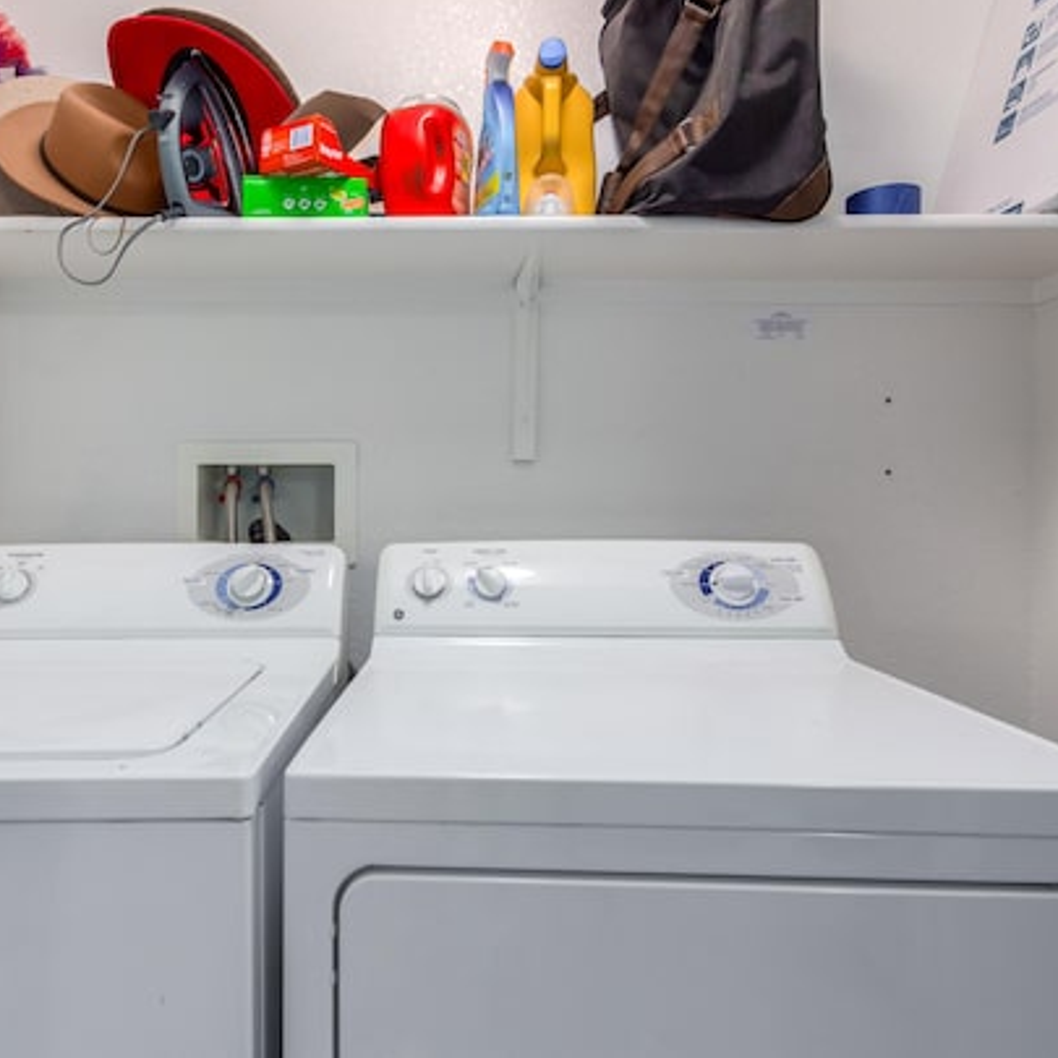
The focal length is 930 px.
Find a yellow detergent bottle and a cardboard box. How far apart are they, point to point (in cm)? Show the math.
Yellow detergent bottle: at (555, 137), depth: about 125.6 cm
Cardboard box: at (304, 197), depth: about 121.3 cm
Gap across the image: about 34.5 cm
Depth gap = 125.6 - 121.3 = 4.3 cm
Straight-line distance = sqrt(gap across the image^2 + depth gap^2) = sqrt(34.5^2 + 4.3^2) = 34.8 cm
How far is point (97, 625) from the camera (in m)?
1.233
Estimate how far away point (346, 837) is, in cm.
75.4
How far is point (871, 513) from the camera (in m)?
1.475
